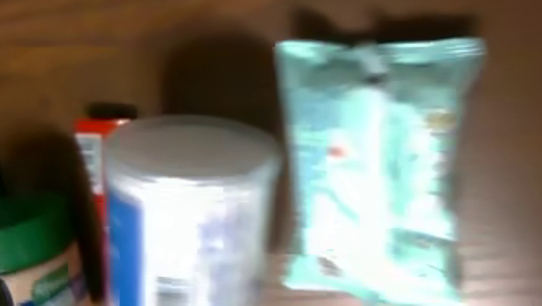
1. What's the depth to the spot at pixel (290,246) (millimeters)? Answer in JSON.
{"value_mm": 280}
2. Does the camera see the spot at pixel (277,159) from a shorter distance than the spot at pixel (128,42)? Answer in JSON.
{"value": true}
3. What's the camera's distance to the spot at pixel (292,4) (millimeters)? Answer in JSON.
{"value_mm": 246}
4. Say the depth of the spot at pixel (292,10). In millimeters, please. Answer in JSON.
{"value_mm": 247}
5. Quick sanity check: the spot at pixel (393,271) more than 400 millimetres out from the camera? Answer in JSON.
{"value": false}
6. Let me know the depth of the spot at pixel (314,209). In millimeters, please. Answer in JSON.
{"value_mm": 243}
